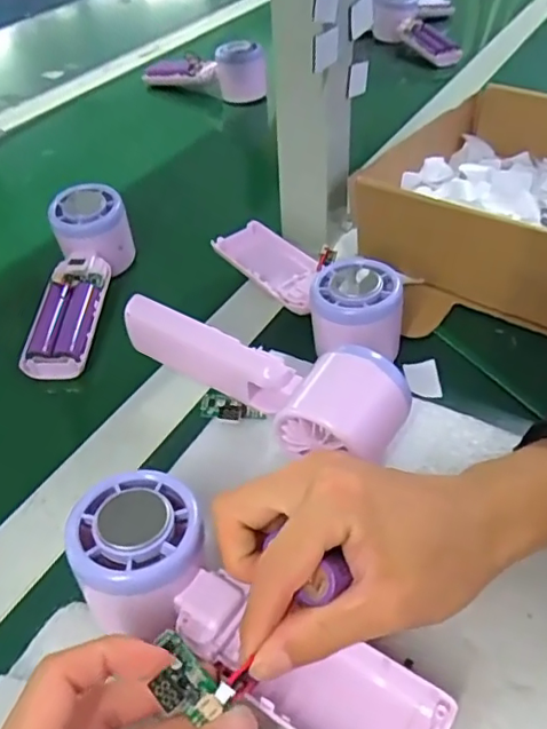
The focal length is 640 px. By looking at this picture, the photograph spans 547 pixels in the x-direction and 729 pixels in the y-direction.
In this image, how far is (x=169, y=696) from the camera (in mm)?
217

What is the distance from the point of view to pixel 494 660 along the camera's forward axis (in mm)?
269

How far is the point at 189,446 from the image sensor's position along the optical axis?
36.0 centimetres

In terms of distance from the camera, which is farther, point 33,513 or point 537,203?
point 537,203

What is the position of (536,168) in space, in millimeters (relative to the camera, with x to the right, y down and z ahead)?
(219, -163, 534)

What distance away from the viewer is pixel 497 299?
17.13 inches

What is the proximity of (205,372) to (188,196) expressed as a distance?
35.4 cm

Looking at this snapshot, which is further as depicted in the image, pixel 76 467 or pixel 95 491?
pixel 76 467

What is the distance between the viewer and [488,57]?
799mm

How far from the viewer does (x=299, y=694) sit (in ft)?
0.802

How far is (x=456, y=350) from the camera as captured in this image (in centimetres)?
41.9

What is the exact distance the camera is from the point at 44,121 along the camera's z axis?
2.351 feet

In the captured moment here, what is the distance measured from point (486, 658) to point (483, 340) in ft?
0.712

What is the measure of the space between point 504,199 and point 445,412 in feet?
0.773

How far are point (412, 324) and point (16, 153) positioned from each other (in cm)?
47.8

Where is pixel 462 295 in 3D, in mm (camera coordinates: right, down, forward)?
(134, -48, 451)

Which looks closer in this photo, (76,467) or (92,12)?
(76,467)

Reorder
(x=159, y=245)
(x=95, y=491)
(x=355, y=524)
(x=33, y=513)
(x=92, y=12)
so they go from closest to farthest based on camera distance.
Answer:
(x=355, y=524) → (x=95, y=491) → (x=33, y=513) → (x=159, y=245) → (x=92, y=12)

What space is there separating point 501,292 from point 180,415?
0.229m

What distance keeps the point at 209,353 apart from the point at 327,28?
215 millimetres

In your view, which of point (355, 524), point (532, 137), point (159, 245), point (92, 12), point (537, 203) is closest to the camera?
point (355, 524)

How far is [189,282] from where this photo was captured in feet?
2.289

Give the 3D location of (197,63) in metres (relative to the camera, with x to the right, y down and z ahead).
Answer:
(-0.090, -0.357, 0.763)
